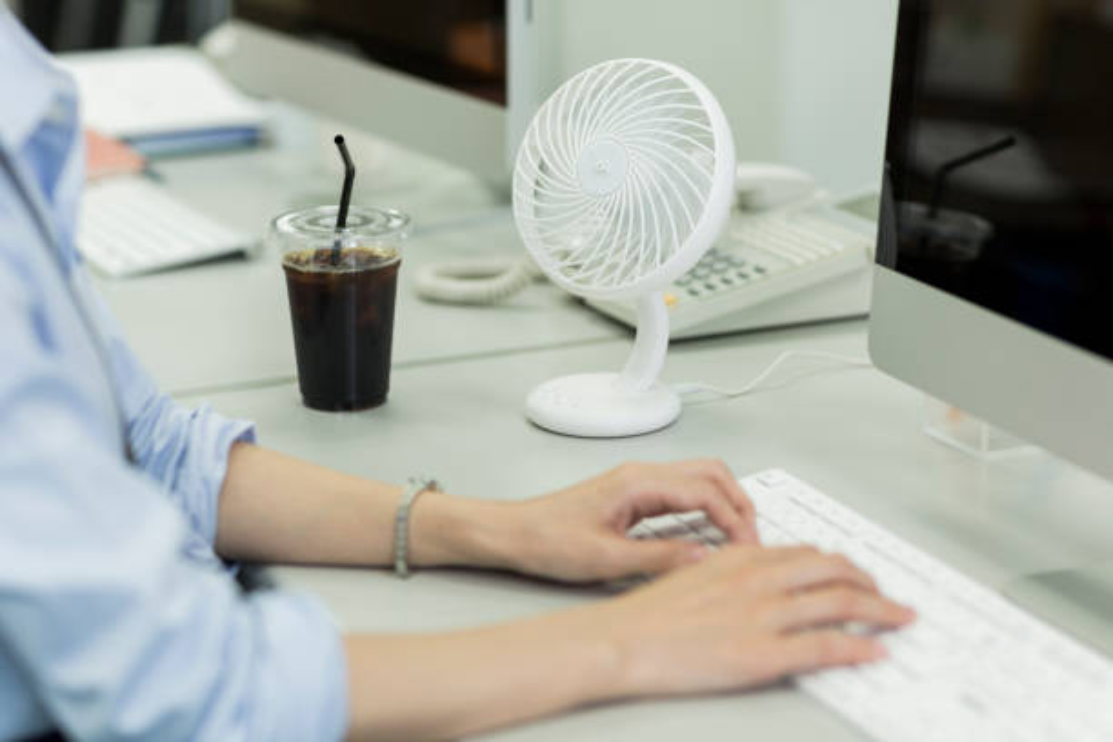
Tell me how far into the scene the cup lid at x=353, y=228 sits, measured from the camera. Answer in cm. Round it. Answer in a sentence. Relative to the camera, the cup lid at x=353, y=228 sits at a depth of 127 centimeters.
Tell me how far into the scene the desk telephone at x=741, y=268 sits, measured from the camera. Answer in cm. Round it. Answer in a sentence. Relative to the camera, the desk telephone at x=741, y=268 sits at a depth of 137 centimeters.
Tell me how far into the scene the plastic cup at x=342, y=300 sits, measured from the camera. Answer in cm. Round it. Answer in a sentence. Relative to the camera, the plastic cup at x=342, y=300 sits at a depth of 123 centimeters.
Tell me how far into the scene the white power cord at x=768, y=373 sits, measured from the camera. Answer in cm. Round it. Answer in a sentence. Relative to the camera, the white power cord at x=768, y=373 sits at a depth of 130 centimeters.
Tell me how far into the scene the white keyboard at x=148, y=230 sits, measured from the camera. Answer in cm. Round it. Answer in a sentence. Relative to the camera, the white keyboard at x=148, y=230 sits at a depth of 161 centimeters.
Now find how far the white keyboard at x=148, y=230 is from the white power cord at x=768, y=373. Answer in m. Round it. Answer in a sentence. The white power cord at x=768, y=373 and the white keyboard at x=148, y=230 are 0.57 meters apart.
